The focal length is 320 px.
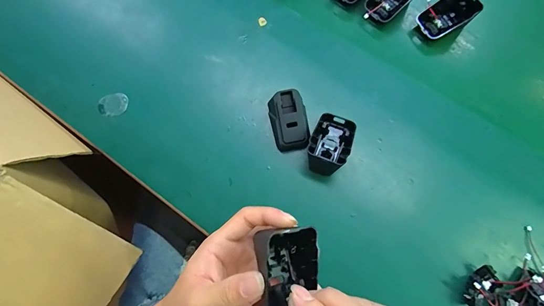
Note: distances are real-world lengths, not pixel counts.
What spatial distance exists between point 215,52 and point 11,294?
0.35 metres

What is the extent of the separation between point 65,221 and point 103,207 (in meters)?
0.16

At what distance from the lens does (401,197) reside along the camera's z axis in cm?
36.5

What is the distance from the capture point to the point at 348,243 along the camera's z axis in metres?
0.35

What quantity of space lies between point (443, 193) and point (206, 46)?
34.3 centimetres

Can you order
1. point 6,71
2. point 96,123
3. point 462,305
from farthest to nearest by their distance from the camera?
point 6,71 > point 96,123 > point 462,305

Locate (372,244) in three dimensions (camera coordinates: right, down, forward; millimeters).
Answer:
(109, 99, 353)

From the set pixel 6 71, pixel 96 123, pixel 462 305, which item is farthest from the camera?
pixel 6 71

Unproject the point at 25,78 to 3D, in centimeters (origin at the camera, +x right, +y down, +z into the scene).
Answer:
(-33.4, -10.1, 43.8)

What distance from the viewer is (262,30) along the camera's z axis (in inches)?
17.04

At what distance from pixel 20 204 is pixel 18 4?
1.057ft

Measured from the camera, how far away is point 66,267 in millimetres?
360

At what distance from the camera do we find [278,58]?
423 mm

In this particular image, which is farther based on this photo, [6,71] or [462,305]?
[6,71]

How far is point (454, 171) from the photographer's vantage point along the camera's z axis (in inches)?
14.62

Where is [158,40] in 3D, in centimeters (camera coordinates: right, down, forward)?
(-15.2, -15.1, 43.4)

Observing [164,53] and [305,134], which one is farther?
[164,53]

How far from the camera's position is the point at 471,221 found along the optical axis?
353 millimetres

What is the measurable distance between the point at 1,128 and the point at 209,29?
0.32 metres

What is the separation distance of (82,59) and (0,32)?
0.14 meters

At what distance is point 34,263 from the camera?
0.34 m

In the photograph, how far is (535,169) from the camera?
0.37 metres

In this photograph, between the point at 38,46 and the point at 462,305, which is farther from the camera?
the point at 38,46
